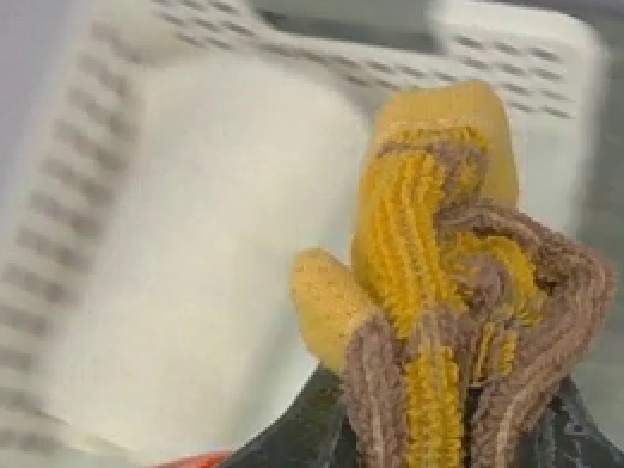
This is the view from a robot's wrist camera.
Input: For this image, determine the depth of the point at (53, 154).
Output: Its depth is about 0.437 m.
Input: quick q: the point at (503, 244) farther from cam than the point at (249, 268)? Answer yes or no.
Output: No.
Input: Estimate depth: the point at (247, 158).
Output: About 0.410 m.
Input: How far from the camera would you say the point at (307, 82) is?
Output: Maybe 0.419 m.
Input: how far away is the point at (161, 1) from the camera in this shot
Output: Maybe 0.440 m.
